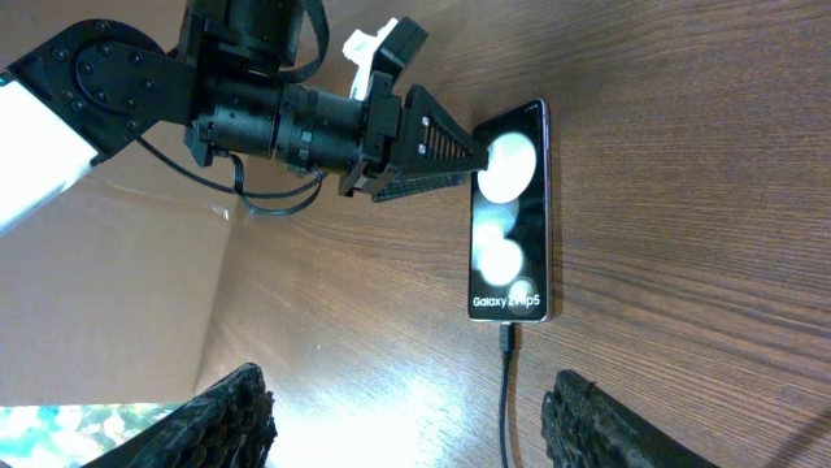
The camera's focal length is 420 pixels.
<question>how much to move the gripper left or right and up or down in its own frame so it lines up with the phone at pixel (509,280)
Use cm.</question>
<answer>7.0 right, 8.8 down</answer>
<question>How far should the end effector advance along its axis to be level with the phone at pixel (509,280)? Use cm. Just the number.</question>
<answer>19.5</answer>
